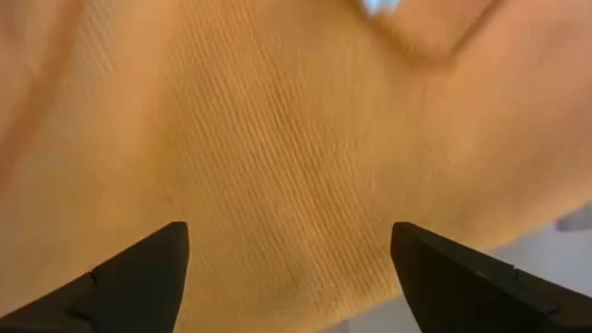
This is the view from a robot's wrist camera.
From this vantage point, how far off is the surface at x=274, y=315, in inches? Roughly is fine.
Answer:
5
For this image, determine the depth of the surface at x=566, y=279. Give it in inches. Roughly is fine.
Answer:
6
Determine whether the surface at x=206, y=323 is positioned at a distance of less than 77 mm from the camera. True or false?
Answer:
false
